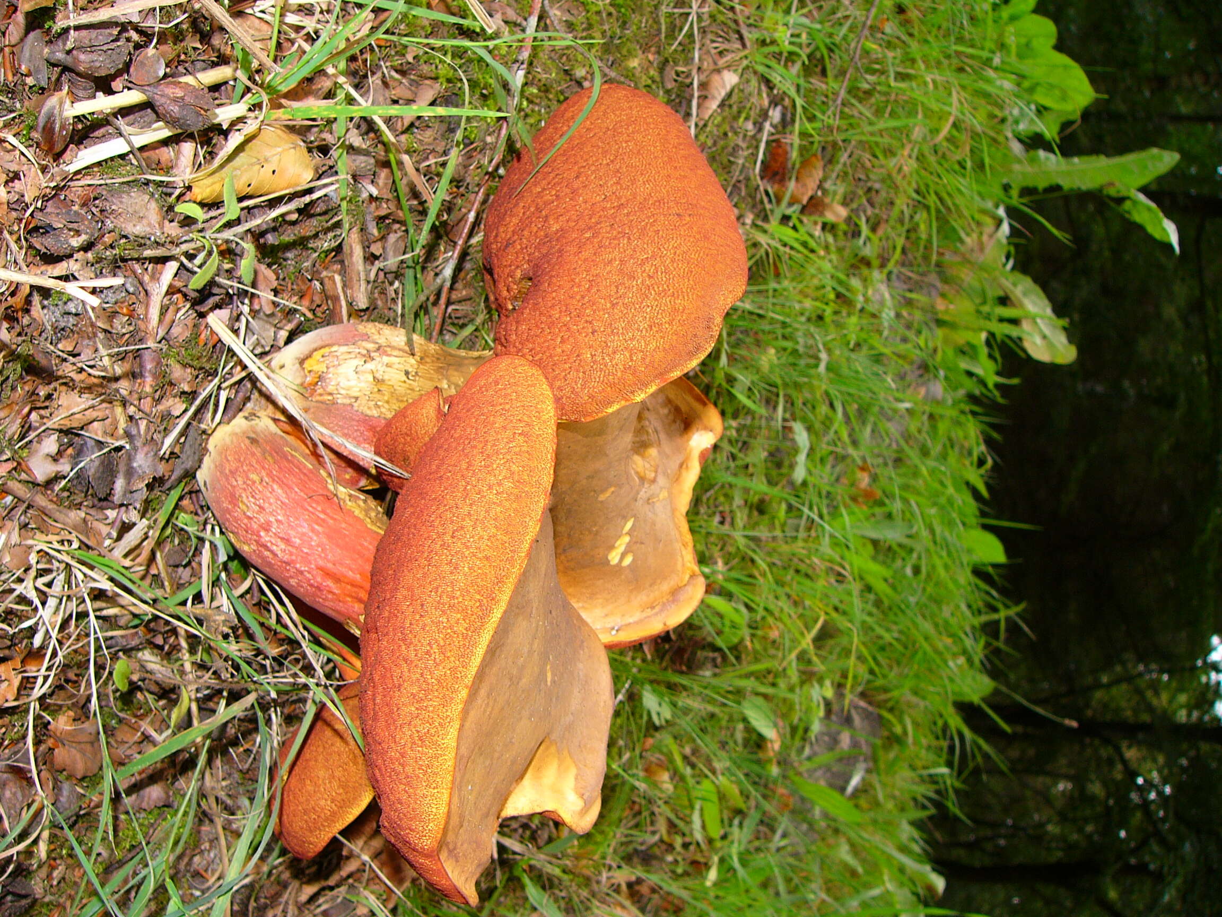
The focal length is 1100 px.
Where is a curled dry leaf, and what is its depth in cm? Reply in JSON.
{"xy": [258, 166], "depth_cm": 30.9}
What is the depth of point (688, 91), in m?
0.419
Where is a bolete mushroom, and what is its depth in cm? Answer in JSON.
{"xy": [478, 643], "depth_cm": 21.5}
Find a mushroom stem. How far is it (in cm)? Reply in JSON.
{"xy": [292, 512], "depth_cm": 29.0}
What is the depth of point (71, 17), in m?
0.288
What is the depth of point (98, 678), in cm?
31.6
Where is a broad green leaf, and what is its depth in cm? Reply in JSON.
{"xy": [1090, 170], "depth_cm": 49.0}
